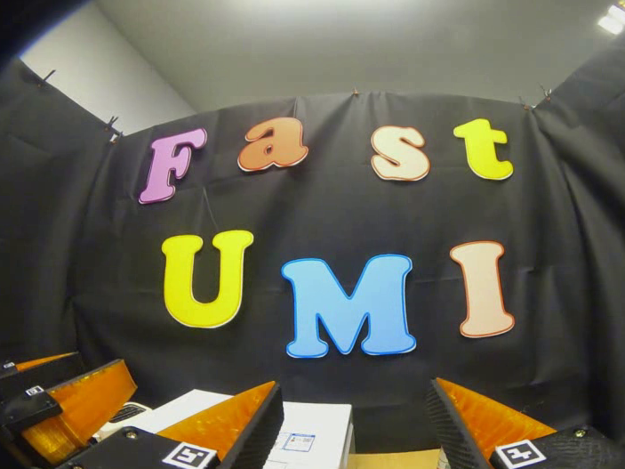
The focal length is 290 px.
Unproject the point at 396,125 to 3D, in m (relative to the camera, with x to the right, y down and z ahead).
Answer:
(0.258, -0.415, 0.842)

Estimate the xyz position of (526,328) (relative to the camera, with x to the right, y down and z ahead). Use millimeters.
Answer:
(595, 287, 586)

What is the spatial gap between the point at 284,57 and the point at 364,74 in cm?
55.7

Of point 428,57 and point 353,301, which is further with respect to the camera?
point 428,57

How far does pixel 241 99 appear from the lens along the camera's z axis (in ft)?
6.425

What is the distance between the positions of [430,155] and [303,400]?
89.2cm

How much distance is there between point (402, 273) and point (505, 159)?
565 millimetres

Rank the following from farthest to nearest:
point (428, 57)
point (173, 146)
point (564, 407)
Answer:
point (428, 57) > point (173, 146) > point (564, 407)

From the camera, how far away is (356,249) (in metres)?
0.742

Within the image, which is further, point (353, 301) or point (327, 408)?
point (353, 301)

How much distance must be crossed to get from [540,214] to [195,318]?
3.570 feet

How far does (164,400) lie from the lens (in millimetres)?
650

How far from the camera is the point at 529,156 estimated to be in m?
0.722

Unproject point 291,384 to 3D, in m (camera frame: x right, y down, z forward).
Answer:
(-0.069, 0.444, 0.657)

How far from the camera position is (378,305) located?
0.695 m

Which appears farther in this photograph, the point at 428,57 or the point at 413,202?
the point at 428,57

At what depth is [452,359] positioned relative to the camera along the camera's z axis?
61.4 centimetres

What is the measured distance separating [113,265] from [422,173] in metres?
1.046

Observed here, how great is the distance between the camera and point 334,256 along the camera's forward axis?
0.743m

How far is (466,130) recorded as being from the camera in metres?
0.796

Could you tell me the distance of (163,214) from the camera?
82.9 cm

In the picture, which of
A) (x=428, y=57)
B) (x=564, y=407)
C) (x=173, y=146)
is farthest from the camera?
(x=428, y=57)

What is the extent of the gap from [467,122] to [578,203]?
0.482 meters
